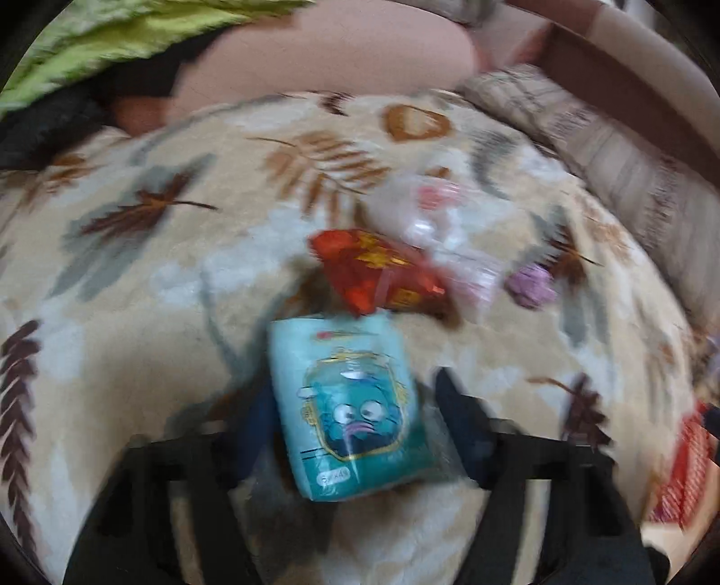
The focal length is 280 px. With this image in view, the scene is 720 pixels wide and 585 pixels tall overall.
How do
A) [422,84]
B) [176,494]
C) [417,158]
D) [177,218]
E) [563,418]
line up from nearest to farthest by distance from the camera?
[176,494], [563,418], [177,218], [417,158], [422,84]

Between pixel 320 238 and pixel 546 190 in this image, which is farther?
pixel 546 190

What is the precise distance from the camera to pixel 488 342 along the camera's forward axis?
14.9cm

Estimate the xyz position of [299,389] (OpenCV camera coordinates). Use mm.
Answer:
(-22, 33, 97)

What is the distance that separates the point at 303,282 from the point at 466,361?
9.8 cm

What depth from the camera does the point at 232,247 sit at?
0.147 meters

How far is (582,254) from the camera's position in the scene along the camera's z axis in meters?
0.218

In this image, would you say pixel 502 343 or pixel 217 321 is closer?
pixel 217 321

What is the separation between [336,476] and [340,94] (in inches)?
17.54

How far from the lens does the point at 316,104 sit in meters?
0.291

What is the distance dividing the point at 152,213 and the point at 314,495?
0.663ft

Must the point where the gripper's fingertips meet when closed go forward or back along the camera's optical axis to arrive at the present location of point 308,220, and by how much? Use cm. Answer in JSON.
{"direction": "forward", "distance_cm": 3.9}

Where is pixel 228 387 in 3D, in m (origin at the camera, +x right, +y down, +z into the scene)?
(-0.058, 0.039, 0.109)

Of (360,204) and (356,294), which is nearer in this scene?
(356,294)

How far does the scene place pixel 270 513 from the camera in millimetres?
85

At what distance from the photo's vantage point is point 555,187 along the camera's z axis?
10.79 inches

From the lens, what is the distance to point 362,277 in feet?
0.390

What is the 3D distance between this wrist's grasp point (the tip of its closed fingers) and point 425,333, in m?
0.042

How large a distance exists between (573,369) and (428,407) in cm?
11.9

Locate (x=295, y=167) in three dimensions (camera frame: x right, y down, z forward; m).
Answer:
(-0.050, -0.106, 0.200)

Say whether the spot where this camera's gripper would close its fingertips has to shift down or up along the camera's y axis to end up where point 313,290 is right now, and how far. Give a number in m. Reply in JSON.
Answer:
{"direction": "up", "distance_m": 0.040}

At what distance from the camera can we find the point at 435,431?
0.117 m

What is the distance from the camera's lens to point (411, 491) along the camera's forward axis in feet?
0.327

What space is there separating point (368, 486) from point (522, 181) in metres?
0.339

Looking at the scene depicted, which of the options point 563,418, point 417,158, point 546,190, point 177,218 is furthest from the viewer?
point 546,190

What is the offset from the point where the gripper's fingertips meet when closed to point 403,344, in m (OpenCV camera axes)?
(0.023, -0.012, 0.009)
